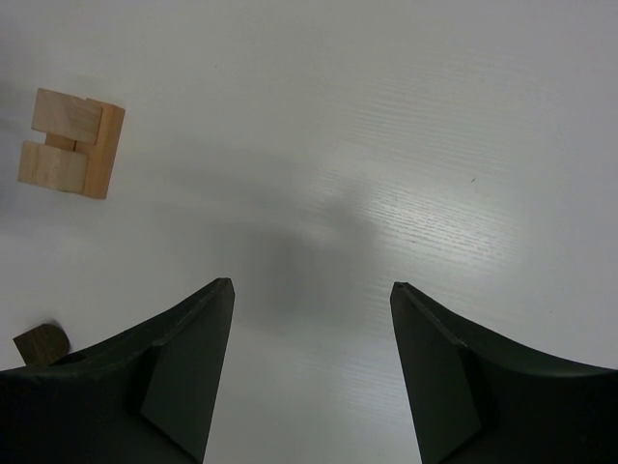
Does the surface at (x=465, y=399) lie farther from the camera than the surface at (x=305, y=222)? No
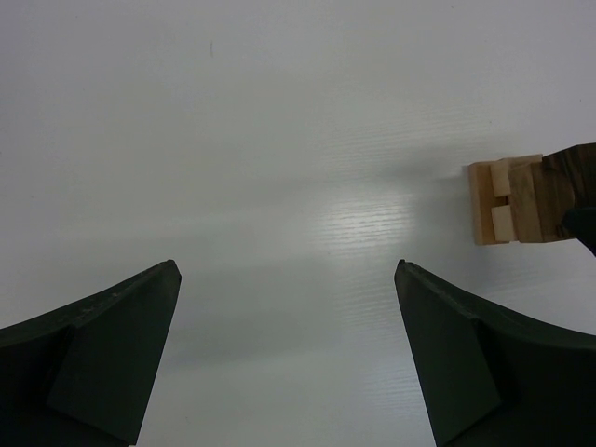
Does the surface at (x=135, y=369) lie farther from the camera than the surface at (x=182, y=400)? No
